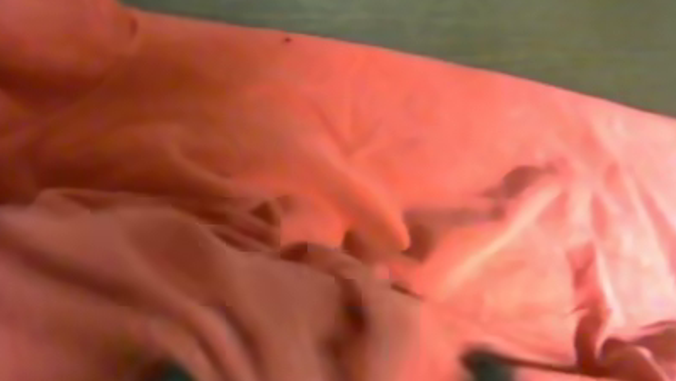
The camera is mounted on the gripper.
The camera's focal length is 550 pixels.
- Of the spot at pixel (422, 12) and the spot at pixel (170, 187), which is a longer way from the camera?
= spot at pixel (422, 12)
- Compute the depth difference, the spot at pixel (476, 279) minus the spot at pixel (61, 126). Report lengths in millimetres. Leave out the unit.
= 84
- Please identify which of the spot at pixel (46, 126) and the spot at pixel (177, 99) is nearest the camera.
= spot at pixel (46, 126)
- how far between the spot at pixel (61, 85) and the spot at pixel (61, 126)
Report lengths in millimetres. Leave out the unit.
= 15
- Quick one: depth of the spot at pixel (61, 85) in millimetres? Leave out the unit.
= 186
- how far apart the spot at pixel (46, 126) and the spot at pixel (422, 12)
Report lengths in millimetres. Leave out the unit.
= 193
